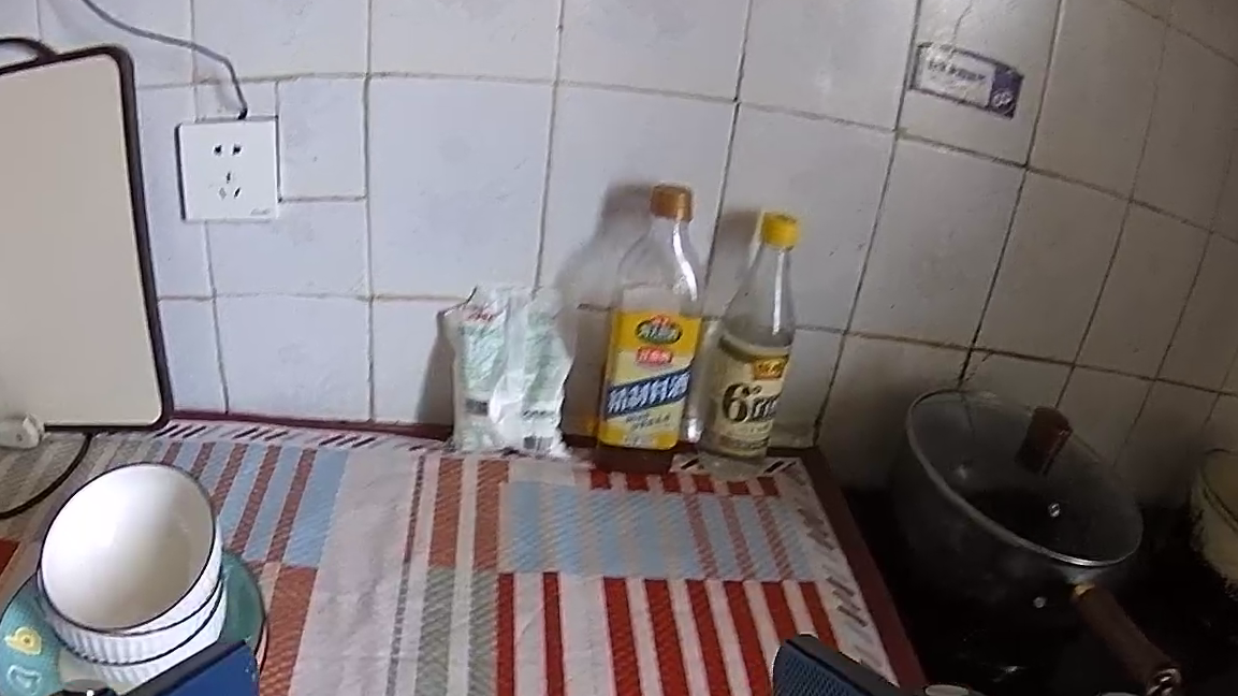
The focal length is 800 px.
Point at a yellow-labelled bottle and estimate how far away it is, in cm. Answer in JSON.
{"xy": [654, 313], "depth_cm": 63.8}
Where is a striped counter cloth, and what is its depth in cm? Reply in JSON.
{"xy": [516, 657], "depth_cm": 54.8}
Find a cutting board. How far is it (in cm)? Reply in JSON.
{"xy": [22, 177], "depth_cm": 58.9}
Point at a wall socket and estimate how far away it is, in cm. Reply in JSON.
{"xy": [231, 158], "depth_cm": 61.4}
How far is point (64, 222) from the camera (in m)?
0.61
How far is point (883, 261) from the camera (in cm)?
67.4
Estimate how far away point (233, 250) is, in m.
0.67
